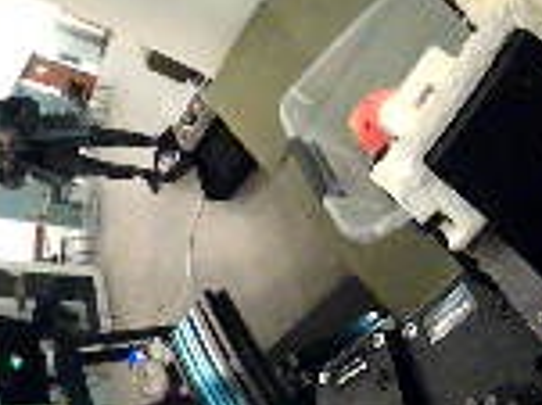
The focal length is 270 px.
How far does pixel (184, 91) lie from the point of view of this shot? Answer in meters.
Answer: 2.471 meters.
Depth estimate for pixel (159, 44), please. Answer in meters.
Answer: 1.055 meters.
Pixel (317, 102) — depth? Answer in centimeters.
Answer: 49.4 centimeters.
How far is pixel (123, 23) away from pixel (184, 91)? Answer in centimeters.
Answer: 162.5 centimeters.
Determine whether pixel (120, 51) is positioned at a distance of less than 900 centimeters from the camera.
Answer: Yep.
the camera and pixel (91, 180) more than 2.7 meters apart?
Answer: Yep.
